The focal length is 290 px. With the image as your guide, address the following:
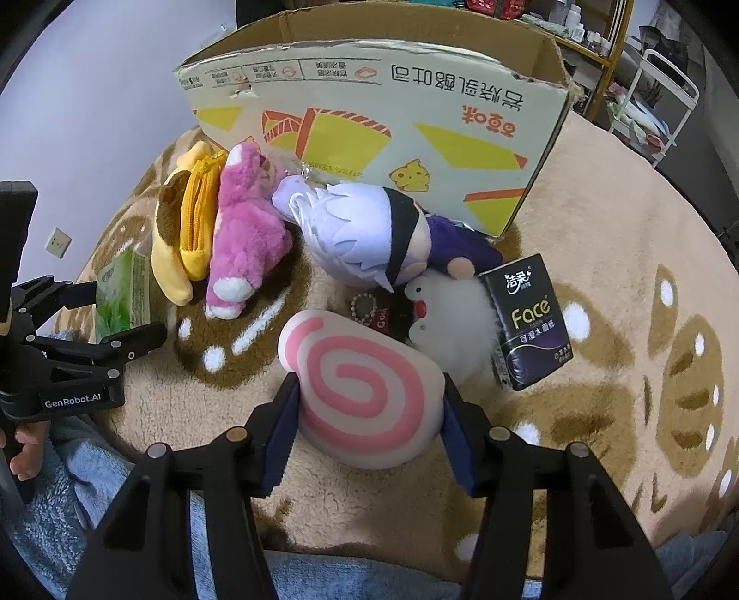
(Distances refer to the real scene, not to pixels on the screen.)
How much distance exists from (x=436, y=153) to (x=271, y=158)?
12.4 cm

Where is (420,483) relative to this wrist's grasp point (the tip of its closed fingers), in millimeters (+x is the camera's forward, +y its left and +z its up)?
(3, -27, -60)

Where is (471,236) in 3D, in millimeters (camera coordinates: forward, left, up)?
(149, -58, 39)

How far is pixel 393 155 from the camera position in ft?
0.471

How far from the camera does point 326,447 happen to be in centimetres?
9.4

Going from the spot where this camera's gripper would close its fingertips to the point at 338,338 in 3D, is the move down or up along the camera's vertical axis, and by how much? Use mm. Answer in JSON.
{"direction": "up", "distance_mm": 24}

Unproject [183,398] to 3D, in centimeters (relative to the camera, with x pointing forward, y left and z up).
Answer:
(15.9, 12.7, -6.3)

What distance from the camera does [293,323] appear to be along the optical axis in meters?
0.114

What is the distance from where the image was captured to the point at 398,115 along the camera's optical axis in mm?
115

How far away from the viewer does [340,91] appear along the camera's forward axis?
0.111 metres

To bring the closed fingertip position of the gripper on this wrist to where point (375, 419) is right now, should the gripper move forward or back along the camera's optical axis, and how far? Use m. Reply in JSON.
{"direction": "back", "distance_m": 0.035}

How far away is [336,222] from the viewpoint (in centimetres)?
12.6

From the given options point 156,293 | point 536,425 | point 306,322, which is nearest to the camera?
point 306,322

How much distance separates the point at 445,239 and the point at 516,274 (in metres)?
0.041

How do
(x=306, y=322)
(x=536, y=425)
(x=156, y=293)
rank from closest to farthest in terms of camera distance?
1. (x=306, y=322)
2. (x=536, y=425)
3. (x=156, y=293)

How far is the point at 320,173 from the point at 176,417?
19.9 centimetres

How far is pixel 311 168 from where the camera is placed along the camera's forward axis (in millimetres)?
181

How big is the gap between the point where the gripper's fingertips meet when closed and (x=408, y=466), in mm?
55

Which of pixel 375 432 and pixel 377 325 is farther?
pixel 377 325

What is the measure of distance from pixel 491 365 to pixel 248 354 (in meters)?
0.147

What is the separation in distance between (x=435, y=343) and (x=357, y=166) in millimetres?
117

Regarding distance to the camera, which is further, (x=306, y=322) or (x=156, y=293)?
(x=156, y=293)

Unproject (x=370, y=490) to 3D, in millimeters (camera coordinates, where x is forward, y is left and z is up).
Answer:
(133, -1, -101)

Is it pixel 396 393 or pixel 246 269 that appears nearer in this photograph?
pixel 396 393

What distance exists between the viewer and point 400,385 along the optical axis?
9.9 cm

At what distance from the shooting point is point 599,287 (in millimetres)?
154

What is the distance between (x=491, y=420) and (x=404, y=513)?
0.072 metres
